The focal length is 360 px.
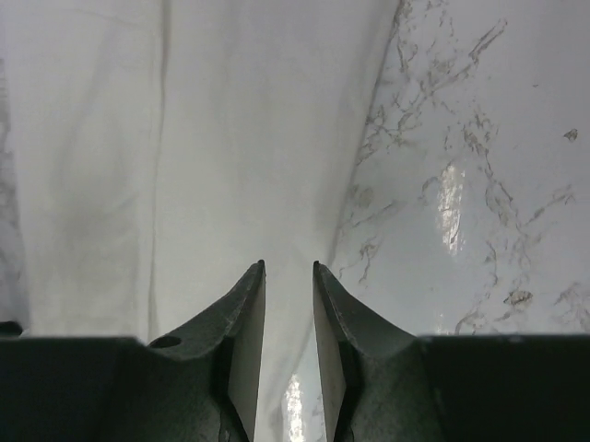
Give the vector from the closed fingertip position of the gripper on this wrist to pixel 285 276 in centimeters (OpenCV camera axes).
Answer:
(-0.3, 1.2, 6.5)

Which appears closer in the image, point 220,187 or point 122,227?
point 220,187

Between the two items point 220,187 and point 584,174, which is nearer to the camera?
point 584,174

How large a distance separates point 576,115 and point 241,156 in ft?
0.52

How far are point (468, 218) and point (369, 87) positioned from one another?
82 mm

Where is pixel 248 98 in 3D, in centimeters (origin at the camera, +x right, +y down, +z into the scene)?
(-2.4, -6.6, 19.1)

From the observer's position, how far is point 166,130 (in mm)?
208

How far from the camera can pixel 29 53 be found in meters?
0.22

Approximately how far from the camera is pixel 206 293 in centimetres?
23.1

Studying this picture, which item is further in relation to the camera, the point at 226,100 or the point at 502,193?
the point at 226,100

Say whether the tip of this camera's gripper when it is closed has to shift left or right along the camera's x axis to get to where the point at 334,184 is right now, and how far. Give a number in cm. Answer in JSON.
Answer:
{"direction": "right", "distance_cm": 2.4}

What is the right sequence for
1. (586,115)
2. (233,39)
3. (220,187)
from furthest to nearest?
(220,187), (233,39), (586,115)

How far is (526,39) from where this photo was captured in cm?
15.3

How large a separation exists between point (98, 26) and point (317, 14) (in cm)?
12.6

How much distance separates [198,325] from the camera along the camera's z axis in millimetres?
85

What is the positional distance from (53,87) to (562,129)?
0.28m

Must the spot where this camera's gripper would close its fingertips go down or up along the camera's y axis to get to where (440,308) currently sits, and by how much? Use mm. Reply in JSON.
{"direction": "down", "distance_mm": 26}

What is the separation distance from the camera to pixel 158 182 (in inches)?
8.61

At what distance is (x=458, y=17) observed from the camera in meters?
0.16

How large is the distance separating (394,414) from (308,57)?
0.17 metres

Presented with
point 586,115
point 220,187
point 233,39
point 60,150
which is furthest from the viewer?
point 60,150

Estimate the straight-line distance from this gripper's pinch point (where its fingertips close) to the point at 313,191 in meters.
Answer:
0.06

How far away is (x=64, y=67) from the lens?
21.5cm

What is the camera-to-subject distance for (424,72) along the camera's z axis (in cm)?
16.7

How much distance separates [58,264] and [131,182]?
97mm

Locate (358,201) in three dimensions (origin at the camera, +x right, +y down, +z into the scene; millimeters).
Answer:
(34, -11, 191)

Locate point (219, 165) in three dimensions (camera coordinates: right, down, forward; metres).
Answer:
(-0.042, -0.032, 0.206)
